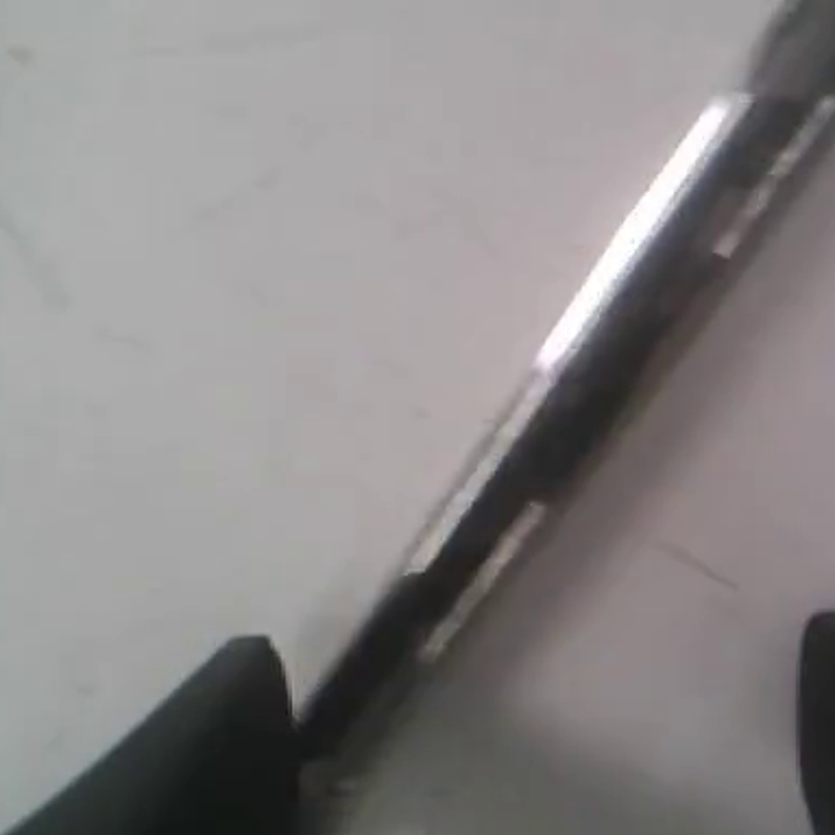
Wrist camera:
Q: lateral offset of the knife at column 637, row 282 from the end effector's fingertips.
Right 1.2 cm
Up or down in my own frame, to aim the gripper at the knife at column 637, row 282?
Up
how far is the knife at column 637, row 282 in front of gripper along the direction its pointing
~1.2 cm
